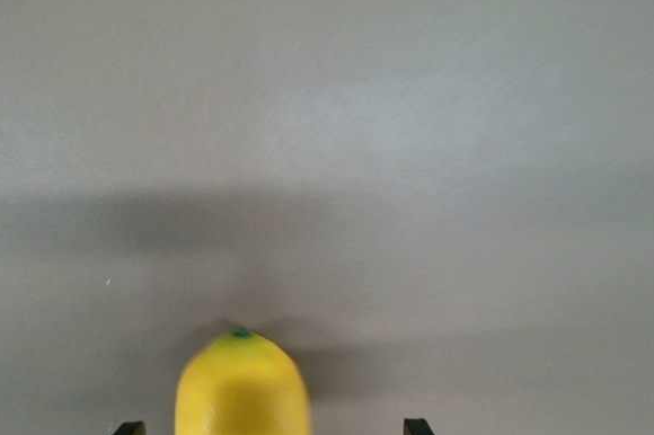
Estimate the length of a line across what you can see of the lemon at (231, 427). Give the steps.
Real size ≈ 6.0 cm
Endpoints: (175, 427), (310, 427)
Apparent size = 310 - 175 = 135 px
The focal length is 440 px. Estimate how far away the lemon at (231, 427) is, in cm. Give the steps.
Depth = focal length * real size / apparent size = 440 * 6.0 / 135 = 19.6 cm
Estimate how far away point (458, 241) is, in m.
0.22
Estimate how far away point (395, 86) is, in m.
0.20
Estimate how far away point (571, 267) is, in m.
0.22
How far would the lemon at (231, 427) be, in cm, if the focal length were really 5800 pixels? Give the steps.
Depth = focal length * real size / apparent size = 5800 * 6.0 / 135 = 257.8 cm
